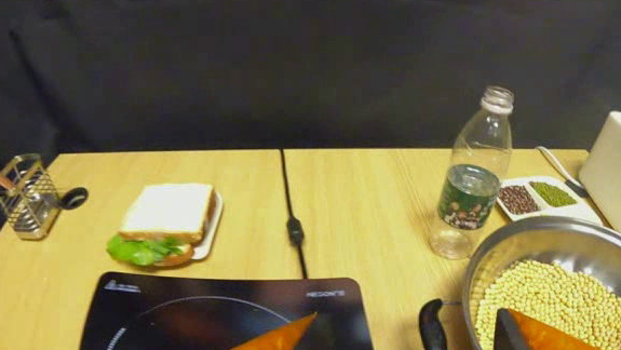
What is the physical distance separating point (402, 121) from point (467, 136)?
31.9cm

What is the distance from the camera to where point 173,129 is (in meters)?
0.611

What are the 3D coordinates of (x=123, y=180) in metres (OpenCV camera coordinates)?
(-0.305, 0.012, 0.498)

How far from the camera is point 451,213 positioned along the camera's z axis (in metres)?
0.307

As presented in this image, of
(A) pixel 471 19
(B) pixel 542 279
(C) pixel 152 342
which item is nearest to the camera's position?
(C) pixel 152 342

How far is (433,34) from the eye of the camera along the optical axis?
471 mm

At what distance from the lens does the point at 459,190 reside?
0.954ft

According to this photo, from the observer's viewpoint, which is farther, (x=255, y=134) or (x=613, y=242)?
(x=255, y=134)

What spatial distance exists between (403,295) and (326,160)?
0.891 feet

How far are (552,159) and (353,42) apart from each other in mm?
414

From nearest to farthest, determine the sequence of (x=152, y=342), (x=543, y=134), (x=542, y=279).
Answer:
(x=152, y=342), (x=542, y=279), (x=543, y=134)

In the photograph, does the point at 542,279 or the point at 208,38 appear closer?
the point at 542,279

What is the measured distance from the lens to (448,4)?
436 mm

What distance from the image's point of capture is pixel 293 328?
0.434 ft

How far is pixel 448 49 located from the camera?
0.485 m

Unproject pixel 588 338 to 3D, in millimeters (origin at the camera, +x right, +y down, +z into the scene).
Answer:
(252, 189, 217)

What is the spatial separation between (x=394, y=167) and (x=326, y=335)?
38.6 cm

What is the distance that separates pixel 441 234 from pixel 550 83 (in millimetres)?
437

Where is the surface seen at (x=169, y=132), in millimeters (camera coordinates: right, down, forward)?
(-274, -87, 616)

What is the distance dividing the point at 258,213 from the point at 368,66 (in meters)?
0.306

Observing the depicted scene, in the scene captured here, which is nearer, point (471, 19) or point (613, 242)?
point (613, 242)

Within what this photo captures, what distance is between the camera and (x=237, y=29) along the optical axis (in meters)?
0.487

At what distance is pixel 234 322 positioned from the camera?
0.251 m
